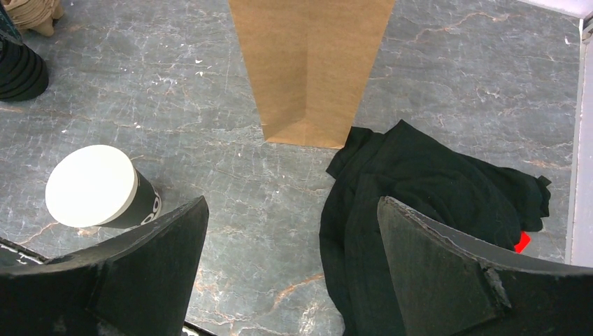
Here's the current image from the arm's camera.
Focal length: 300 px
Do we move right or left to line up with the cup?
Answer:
I'd say left.
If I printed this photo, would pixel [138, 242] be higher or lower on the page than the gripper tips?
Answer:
Pixel [138, 242] is lower in the photo.
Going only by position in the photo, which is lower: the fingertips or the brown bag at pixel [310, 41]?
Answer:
The fingertips are lower in the photo.
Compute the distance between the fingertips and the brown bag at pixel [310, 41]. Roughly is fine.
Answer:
It's 7 in.
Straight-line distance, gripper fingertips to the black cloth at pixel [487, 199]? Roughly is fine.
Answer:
Looks like 12 in.
